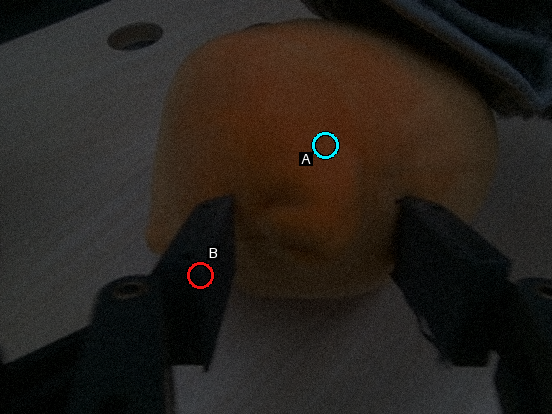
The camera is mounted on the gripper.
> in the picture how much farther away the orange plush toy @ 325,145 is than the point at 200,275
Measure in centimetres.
Something like 2.1 cm.
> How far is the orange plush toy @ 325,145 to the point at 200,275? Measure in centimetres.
Straight line: 4.4 cm.
